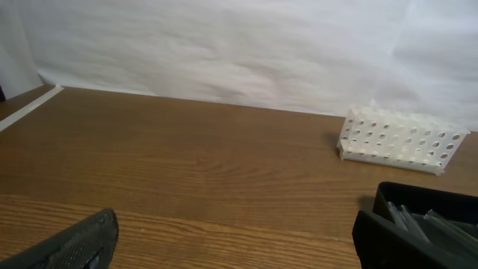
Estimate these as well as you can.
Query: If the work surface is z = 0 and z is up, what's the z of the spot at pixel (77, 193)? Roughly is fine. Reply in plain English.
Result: It's 0 inches up.
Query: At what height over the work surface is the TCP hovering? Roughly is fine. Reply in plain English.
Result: The drop is 7 inches.
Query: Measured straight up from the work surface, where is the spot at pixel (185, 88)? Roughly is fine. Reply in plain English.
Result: Its height is 1 inch.
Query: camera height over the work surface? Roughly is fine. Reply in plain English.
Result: It's 10 inches up.
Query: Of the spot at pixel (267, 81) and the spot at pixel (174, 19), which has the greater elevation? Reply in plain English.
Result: It's the spot at pixel (174, 19).
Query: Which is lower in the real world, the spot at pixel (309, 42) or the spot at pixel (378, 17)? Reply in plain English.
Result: The spot at pixel (309, 42) is lower.
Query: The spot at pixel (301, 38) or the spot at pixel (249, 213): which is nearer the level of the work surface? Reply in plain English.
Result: It's the spot at pixel (249, 213).
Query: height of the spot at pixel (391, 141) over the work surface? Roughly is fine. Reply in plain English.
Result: Its height is 2 inches.
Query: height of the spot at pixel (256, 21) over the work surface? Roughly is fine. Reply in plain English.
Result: Its height is 8 inches.
